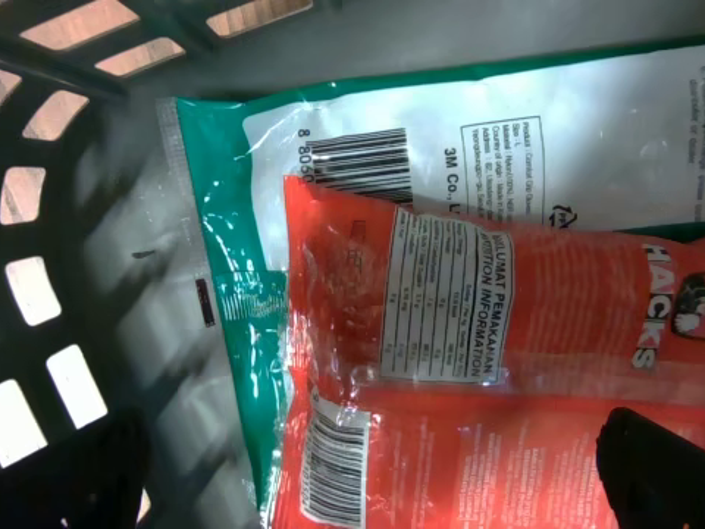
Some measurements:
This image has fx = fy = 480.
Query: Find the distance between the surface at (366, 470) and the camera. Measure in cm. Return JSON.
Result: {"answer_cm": 12.8}
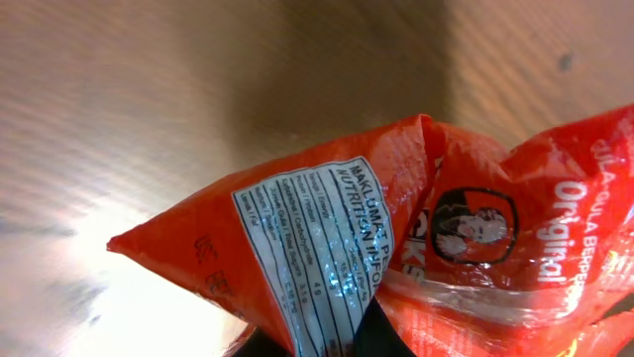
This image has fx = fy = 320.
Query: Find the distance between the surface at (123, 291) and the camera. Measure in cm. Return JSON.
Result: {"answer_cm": 18.4}
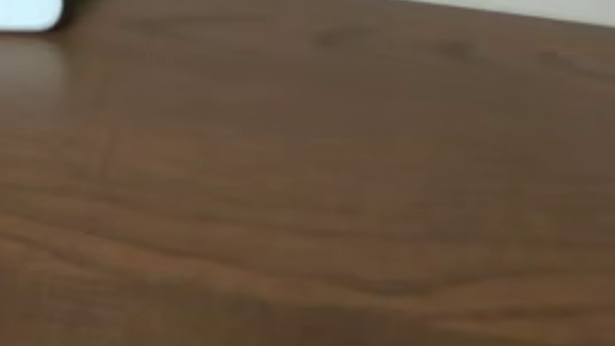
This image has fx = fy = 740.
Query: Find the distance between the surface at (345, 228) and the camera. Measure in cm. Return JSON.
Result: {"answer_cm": 36.5}
